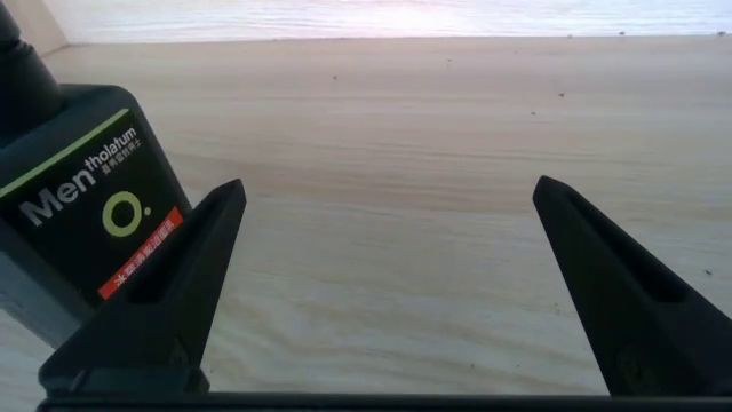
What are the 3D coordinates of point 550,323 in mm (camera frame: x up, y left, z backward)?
(-51, -83, -163)

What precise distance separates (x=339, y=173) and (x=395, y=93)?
0.118 metres

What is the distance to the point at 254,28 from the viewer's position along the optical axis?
44.9 cm

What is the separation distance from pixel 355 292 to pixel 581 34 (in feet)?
1.262

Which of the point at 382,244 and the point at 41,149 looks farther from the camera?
the point at 382,244

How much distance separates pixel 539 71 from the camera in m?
0.339

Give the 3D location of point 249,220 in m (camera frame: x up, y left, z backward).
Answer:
(-0.007, 0.068, -0.225)

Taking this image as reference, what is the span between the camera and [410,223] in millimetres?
213

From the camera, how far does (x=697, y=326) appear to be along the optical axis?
0.068 meters

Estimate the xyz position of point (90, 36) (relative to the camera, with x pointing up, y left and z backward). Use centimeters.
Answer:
(23.9, 37.5, -50.8)

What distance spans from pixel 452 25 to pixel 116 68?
0.393 m

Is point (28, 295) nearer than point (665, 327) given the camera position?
No

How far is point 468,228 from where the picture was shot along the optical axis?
207 mm

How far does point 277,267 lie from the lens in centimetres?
19.7

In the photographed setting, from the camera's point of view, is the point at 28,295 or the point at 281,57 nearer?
the point at 28,295

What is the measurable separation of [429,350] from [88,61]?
54.0 centimetres

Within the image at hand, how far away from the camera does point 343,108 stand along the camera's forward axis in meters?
0.317

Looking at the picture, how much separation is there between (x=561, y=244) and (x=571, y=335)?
0.078 meters

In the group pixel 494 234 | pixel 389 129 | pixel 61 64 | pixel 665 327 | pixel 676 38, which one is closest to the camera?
pixel 665 327

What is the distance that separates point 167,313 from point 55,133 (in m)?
0.077

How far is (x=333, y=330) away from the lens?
0.168 meters

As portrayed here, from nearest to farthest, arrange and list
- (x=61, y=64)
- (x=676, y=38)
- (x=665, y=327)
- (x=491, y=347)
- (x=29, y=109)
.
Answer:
(x=665, y=327) < (x=29, y=109) < (x=491, y=347) < (x=676, y=38) < (x=61, y=64)

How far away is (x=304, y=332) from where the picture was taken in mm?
168
